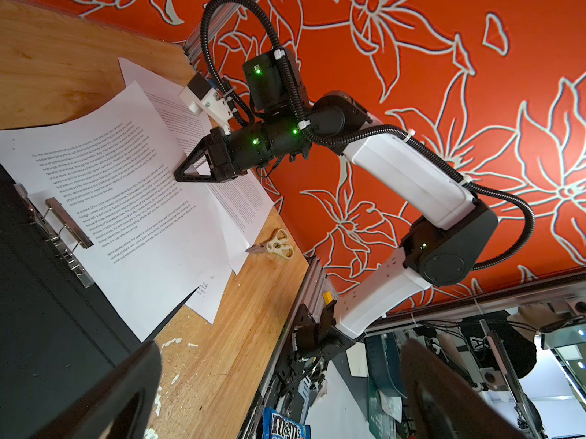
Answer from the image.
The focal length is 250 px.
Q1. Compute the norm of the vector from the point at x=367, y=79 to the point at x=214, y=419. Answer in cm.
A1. Roughly 73.3 cm in a straight line.

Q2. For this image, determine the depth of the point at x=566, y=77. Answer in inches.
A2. The point at x=566, y=77 sits about 20.8 in away.

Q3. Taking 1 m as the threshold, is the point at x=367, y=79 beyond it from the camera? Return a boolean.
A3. false

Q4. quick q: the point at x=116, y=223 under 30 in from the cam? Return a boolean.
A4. true

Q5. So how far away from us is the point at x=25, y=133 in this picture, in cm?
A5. Depth: 29.3 cm.

